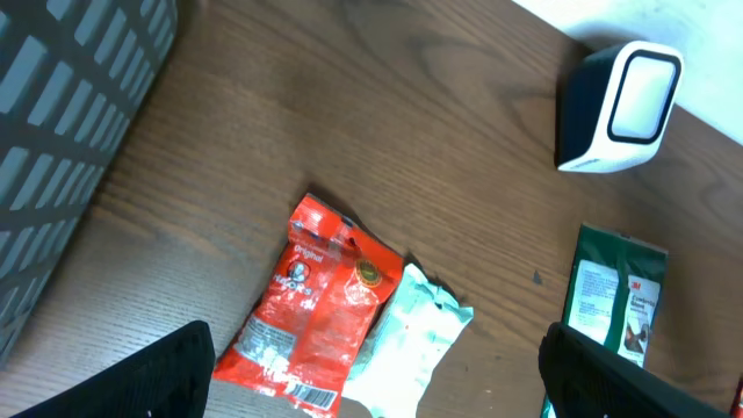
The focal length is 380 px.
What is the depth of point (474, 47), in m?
0.392
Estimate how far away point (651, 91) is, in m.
0.360
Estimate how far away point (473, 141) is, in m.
0.390
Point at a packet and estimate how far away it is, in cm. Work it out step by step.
Location: (290, 355)
Opposite edges: (274, 394), (358, 226)
Size in pixels = sqrt((358 - 274)**2 + (394 - 226)**2) = 188 px
Real size ~ 15.2 cm
Depth = focal length * real size / size in pixels = 380 * 15.2 / 188 = 30.7 cm
